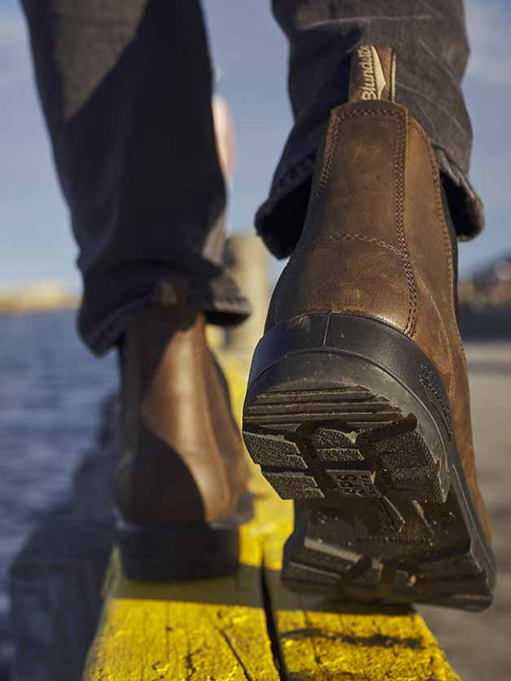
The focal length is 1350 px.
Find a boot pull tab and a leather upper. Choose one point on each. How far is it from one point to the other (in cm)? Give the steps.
Boot pull tab: pixel (372, 74), depth: about 71.5 cm
Leather upper: pixel (383, 247), depth: about 67.5 cm
Offset across the image: about 9.5 cm
Depth offset = 71.5 - 67.5 = 4.0 cm
Total distance = sqrt(offset across the image^2 + depth offset^2) = sqrt(9.5^2 + 4.0^2) = 10.3 cm
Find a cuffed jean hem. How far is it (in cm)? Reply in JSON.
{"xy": [298, 191], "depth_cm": 74.1}
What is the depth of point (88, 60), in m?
0.92
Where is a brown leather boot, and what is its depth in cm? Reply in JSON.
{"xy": [374, 378], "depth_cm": 62.3}
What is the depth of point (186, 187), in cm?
95.0
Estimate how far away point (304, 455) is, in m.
0.64
